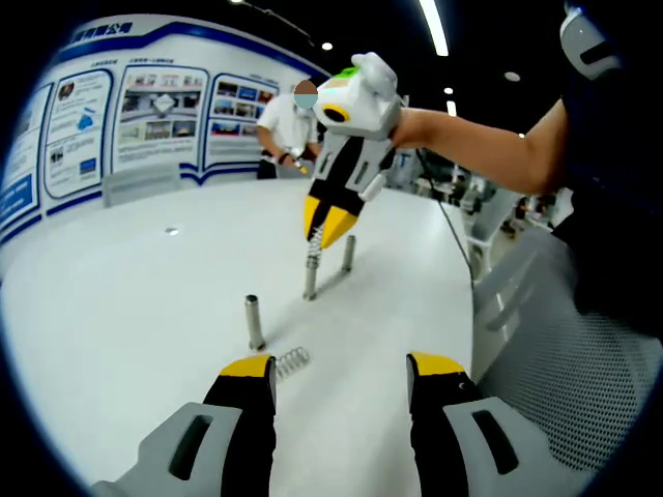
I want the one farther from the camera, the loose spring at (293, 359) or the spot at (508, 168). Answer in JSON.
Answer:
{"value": "spot at (508, 168)"}
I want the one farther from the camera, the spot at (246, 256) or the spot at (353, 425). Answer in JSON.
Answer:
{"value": "spot at (246, 256)"}
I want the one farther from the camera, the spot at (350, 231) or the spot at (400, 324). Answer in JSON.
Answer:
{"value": "spot at (350, 231)"}
